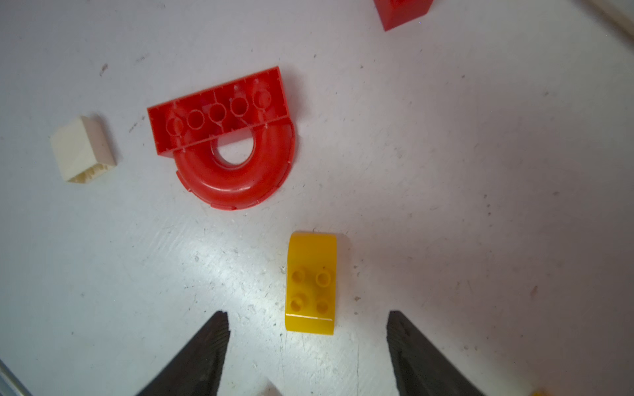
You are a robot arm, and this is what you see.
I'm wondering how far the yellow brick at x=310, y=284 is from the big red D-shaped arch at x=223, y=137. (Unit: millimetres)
About 111 mm, straight-line.

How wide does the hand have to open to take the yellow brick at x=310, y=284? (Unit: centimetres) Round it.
Something like 3 cm.

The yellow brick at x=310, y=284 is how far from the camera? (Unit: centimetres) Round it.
Depth: 14 cm.

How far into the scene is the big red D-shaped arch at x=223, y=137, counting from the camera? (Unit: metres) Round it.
It's 0.16 m away.

